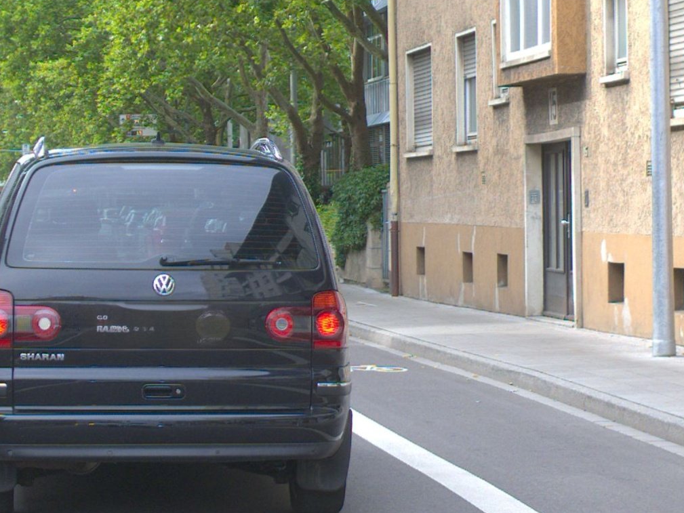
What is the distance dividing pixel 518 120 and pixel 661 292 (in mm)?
6142

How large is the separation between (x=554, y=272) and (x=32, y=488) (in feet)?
53.9

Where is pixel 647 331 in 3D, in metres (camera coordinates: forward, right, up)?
(22.11, 2.90, -0.71)

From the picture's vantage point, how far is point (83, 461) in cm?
941

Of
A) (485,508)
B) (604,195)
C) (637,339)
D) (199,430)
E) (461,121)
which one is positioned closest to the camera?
(199,430)

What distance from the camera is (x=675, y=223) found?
21.3 m

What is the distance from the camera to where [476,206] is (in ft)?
97.8

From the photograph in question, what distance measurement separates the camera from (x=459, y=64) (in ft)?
101

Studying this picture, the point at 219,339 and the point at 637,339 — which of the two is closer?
the point at 219,339

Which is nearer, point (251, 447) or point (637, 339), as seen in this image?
point (251, 447)

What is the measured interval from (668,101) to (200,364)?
12.7 metres

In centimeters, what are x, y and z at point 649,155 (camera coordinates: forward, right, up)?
(2202, 291, 95)

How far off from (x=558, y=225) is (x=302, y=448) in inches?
648

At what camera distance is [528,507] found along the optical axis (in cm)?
1128

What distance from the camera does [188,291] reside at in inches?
377

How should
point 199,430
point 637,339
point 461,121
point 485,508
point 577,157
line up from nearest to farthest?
point 199,430, point 485,508, point 637,339, point 577,157, point 461,121

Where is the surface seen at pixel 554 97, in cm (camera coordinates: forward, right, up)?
(2561, 235, 174)

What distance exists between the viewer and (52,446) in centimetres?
940

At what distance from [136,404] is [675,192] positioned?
12.4 meters

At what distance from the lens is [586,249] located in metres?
25.0

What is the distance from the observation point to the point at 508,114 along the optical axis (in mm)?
27951

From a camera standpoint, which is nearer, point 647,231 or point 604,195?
point 647,231

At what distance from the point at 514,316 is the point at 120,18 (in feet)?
152
